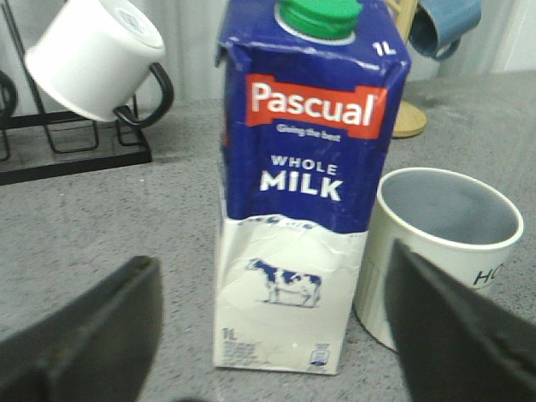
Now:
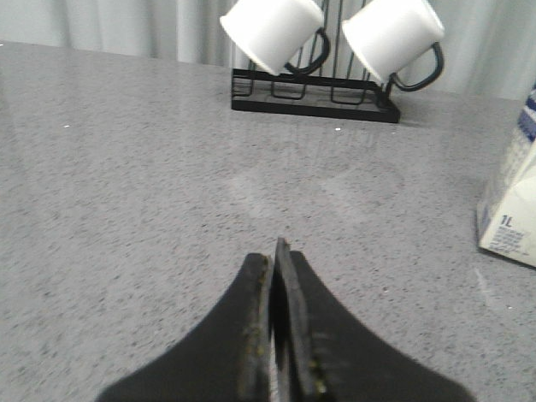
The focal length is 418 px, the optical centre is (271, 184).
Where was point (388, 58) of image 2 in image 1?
[96, 94]
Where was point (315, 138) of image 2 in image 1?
[20, 222]
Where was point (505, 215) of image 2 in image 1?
[225, 329]
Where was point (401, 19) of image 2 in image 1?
[89, 44]
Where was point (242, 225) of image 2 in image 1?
out of view
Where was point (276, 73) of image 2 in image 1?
out of view
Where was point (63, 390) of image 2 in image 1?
out of view
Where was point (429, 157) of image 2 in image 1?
[181, 210]
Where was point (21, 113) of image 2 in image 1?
out of view
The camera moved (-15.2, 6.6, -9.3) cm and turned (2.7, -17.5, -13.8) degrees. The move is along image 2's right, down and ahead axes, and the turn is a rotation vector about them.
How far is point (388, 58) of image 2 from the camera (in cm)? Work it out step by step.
In image 1: (96, 94)
Lens distortion: small
Without the rotation = (96, 94) rotated by (-2.7, 17.5, 13.8) degrees = (254, 98)
Parallax in x = 254 - 388 = -134 px
Pixels from centre = 254 - 271 = -17 px
Depth = (focal length · move right - pixels from centre · move ahead) / parallax = (418 · (-15.2) - (-17) · (-9.3)) / (-134) = (-6353.6 - 158.1) / (-134) = -6511.7 / (-134) = 48.6 cm
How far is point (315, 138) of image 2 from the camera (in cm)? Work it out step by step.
In image 1: (20, 222)
Lens distortion: small
Without the rotation = (20, 222) rotated by (-2.7, 17.5, 13.8) degrees = (166, 196)
Parallax in x = 166 - 315 = -149 px
Pixels from centre = 166 - 271 = -105 px
Depth = (focal length · move right - pixels from centre · move ahead) / parallax = (418 · (-15.2) - (-105) · (-9.3)) / (-149) = (-6353.6 - 976.5) / (-149) = -7330.1 / (-149) = 49.2 cm
